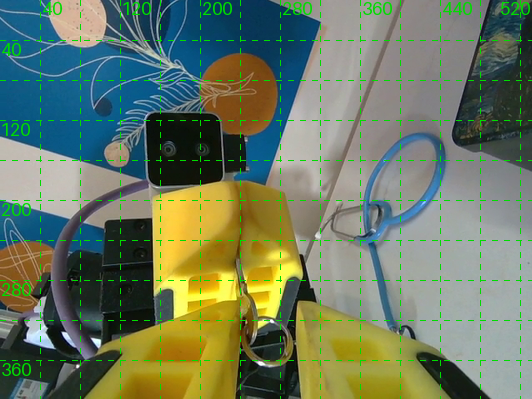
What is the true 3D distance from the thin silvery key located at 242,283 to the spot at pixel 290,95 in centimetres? 63.0 cm
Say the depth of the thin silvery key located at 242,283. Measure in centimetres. 9.8 cm
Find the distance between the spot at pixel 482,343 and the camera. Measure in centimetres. 25.9 cm
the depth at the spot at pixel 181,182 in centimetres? 17.8 cm
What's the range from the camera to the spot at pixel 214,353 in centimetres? 6.4 cm
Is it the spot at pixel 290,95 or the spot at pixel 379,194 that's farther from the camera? The spot at pixel 290,95
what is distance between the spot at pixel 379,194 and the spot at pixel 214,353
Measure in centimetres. 46.0 cm
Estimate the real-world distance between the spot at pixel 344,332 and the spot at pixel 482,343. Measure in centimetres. 25.9 cm
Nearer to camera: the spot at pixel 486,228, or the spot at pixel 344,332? The spot at pixel 344,332
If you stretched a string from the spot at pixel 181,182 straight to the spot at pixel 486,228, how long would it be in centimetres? 26.9 cm
